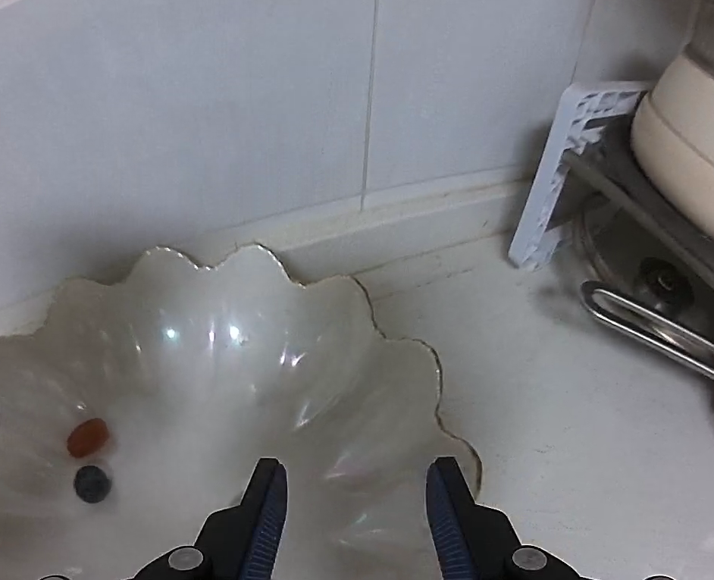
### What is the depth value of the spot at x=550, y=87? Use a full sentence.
In camera coordinates, the spot at x=550, y=87 has a depth of 33.3 centimeters.

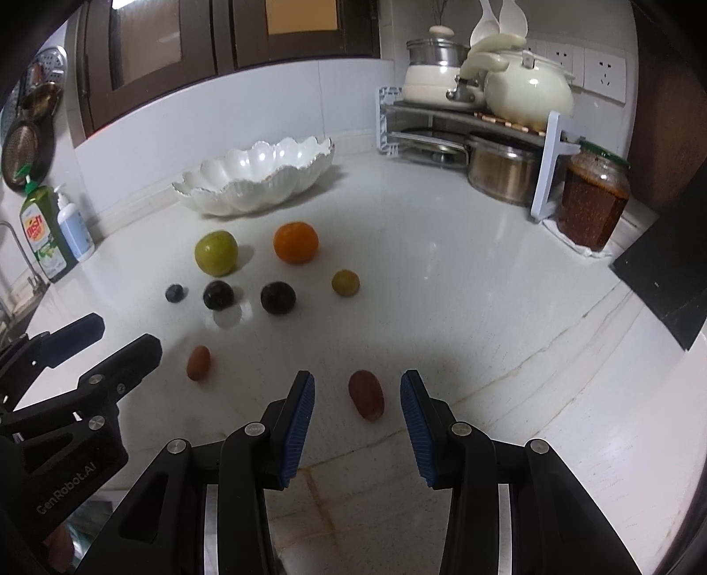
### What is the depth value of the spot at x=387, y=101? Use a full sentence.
In camera coordinates, the spot at x=387, y=101 has a depth of 46.7 centimeters.

